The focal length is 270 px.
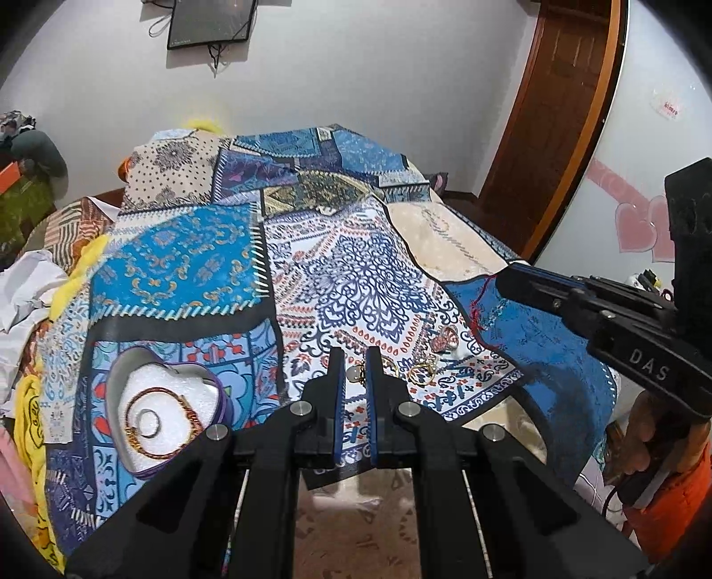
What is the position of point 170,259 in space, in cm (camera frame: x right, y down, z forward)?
(-22.2, -3.3, 26.9)

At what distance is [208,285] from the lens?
26.2cm

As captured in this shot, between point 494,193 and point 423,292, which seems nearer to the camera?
point 423,292

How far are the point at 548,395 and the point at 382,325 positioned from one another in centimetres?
15.1

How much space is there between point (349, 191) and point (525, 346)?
422 mm

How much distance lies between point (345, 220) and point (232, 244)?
0.14 meters

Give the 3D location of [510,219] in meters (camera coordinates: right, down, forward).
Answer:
(1.158, -0.515, 1.791)

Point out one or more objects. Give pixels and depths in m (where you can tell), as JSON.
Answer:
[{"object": "red thread cord", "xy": [475, 324]}, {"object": "gold chain bracelet", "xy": [158, 426]}, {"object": "patchwork bedcover", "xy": [187, 263], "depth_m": 0.270}, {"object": "gold ring", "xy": [422, 373]}, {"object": "pale stone", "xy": [356, 373]}, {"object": "round patterned earring", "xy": [444, 341], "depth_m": 0.219}]

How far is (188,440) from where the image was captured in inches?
5.18

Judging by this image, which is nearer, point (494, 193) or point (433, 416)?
point (433, 416)

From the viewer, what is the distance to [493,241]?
0.41 metres

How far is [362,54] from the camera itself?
1.08m

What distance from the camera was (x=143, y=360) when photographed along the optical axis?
0.16 m

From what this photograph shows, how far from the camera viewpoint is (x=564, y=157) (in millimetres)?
1222

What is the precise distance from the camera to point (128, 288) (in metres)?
0.21

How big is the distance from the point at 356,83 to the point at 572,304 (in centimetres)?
160.2

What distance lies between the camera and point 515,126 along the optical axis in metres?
1.56

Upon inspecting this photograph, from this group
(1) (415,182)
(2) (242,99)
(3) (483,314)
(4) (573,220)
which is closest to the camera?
(3) (483,314)
